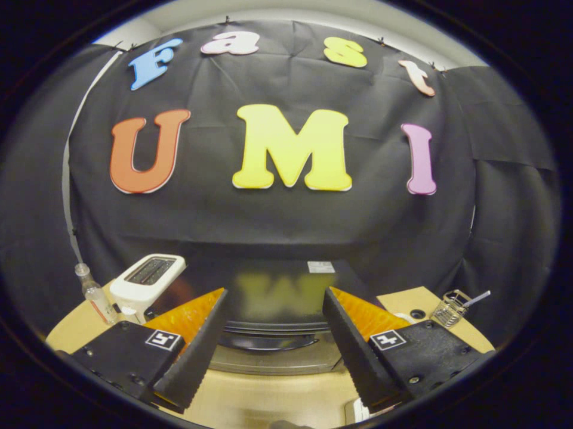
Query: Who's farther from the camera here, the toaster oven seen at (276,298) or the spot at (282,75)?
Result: the spot at (282,75)
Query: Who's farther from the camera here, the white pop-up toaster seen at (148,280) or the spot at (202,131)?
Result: the spot at (202,131)
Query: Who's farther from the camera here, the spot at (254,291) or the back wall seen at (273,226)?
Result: the back wall seen at (273,226)
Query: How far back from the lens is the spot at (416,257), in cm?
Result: 61.5 centimetres
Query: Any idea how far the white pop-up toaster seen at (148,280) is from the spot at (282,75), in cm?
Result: 77.9 centimetres
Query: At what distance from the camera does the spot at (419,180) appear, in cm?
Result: 55.4 centimetres
